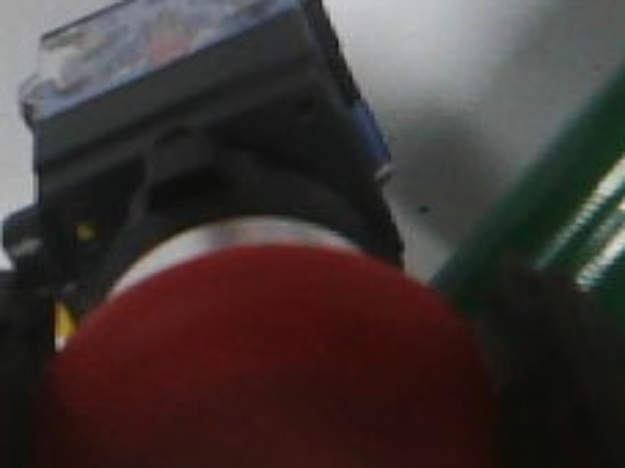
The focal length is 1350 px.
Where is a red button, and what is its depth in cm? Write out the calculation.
Position in the image: (268, 425)
Edge pixels: (37, 447), (494, 447)
Size in the image = 494 - 37 = 457 px
True size: about 3.6 cm
Distance from the camera = focal length * true size / size in the image = 1350 * 3.6 / 457 = 10.6 cm
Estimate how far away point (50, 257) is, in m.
0.135
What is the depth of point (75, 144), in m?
0.137
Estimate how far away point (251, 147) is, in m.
0.136
